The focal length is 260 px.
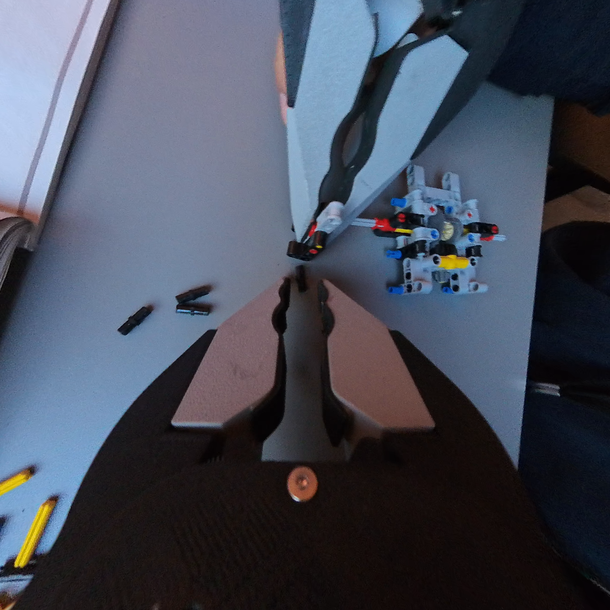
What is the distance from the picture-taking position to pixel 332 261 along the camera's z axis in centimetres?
16.6

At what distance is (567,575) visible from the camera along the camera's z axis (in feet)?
0.967

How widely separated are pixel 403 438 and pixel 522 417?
0.213 m

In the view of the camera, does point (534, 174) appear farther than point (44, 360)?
Yes

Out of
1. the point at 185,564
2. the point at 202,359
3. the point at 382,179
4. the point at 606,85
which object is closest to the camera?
the point at 185,564

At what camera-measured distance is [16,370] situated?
0.113 metres

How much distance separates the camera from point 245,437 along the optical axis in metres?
0.068

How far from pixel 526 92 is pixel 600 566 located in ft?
1.223

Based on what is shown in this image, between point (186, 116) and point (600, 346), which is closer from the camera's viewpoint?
point (186, 116)

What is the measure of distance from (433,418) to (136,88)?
0.677ft

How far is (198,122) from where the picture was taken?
0.148m

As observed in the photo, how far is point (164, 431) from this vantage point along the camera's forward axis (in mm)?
62

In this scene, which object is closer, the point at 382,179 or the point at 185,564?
the point at 185,564

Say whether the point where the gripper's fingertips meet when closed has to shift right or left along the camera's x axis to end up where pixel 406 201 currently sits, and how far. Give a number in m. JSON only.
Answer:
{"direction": "right", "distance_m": 0.066}

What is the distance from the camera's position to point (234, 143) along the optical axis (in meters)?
0.153

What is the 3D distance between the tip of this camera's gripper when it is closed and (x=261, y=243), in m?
0.033

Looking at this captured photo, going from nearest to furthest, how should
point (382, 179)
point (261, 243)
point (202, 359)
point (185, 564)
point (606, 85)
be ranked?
point (185, 564) < point (202, 359) < point (382, 179) < point (261, 243) < point (606, 85)

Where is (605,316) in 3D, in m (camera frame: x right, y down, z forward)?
(0.214, 0.008, 0.182)

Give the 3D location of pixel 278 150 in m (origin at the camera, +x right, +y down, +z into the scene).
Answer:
(-0.017, -0.098, 0.161)

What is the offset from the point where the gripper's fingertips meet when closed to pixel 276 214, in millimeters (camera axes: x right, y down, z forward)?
(-17, -40, 5)

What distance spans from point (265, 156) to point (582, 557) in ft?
1.171

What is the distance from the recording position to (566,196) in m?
1.261

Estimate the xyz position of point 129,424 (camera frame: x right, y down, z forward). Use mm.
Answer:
(-44, 30, 64)

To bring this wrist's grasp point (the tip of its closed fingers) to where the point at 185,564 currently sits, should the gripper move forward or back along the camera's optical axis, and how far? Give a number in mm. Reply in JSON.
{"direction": "back", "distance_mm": 112}

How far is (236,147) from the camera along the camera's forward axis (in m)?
0.153

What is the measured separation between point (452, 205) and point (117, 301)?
21.4 centimetres

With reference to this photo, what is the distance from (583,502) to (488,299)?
15.2 centimetres
